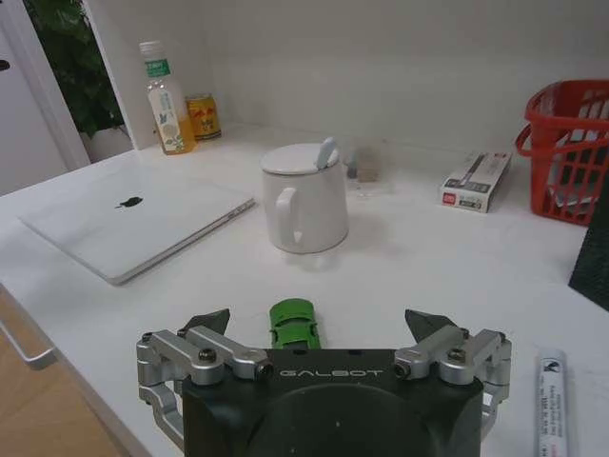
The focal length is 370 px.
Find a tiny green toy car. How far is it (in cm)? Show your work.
Location: (293, 325)
Edge pixels: (270, 326), (316, 322)
Span in the image = √((316 - 270)² + (326 - 322)²) = 46 px
Actual span ≈ 3.6 cm
Distance = focal length · actual span / span in the image = 370 · 3.6 / 46 = 29.0 cm
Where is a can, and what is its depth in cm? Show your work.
Location: (202, 116)
Edge pixels: (199, 94), (207, 139)
Span in the image = √((207 - 199)² + (139 - 94)²) = 46 px
Actual span ≈ 8.9 cm
Distance = focal length · actual span / span in the image = 370 · 8.9 / 46 = 71.6 cm
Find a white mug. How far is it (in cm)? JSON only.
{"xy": [304, 200], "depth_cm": 35.7}
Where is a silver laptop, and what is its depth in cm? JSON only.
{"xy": [134, 219], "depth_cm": 47.7}
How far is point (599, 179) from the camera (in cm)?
33.9
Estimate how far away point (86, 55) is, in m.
1.950
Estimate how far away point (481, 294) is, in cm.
31.2
